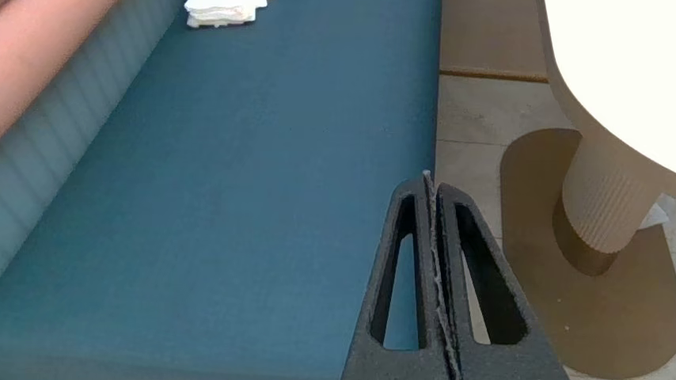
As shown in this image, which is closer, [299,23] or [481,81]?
[299,23]

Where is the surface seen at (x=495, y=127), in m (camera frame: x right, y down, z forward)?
(0.434, -0.173, 1.398)

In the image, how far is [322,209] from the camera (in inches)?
26.74

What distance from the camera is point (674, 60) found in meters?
0.40

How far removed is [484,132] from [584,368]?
2.191 ft

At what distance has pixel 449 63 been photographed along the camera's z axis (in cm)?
156.3

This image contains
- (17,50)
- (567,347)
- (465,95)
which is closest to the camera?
(17,50)

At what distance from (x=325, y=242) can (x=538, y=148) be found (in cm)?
89.9

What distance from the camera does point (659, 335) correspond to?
98.9 cm

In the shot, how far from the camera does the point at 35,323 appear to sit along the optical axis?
599 millimetres

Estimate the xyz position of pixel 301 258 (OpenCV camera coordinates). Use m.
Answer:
(-0.042, 0.083, 0.628)

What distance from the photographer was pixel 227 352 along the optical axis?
1.824ft

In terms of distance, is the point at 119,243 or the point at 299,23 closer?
the point at 119,243

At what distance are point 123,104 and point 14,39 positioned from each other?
0.26 metres

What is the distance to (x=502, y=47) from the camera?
1472 millimetres

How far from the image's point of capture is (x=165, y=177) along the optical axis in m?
0.73

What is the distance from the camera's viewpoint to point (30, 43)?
61.0 centimetres

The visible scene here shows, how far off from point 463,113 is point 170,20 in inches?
31.53

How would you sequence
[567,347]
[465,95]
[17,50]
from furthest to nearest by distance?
1. [465,95]
2. [567,347]
3. [17,50]

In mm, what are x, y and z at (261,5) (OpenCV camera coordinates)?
(-146, -358, 1038)

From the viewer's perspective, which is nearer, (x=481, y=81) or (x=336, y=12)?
(x=336, y=12)

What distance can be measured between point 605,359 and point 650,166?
0.80 m

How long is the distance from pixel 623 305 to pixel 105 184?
3.285ft
